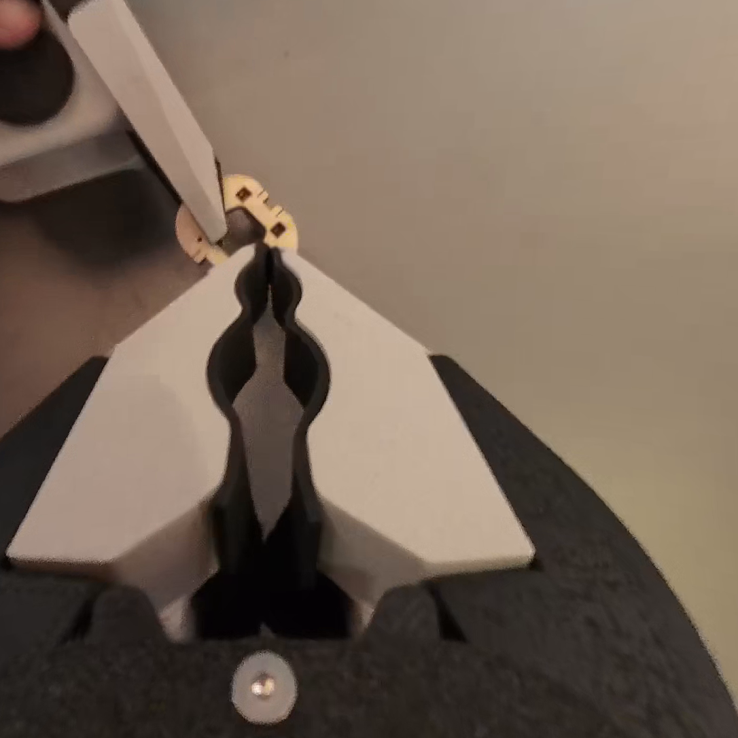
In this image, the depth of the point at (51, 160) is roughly 0.15 metres.
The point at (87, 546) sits 0.06 metres from the camera.
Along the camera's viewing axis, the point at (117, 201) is 0.17 metres out.
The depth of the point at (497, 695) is 0.06 metres.
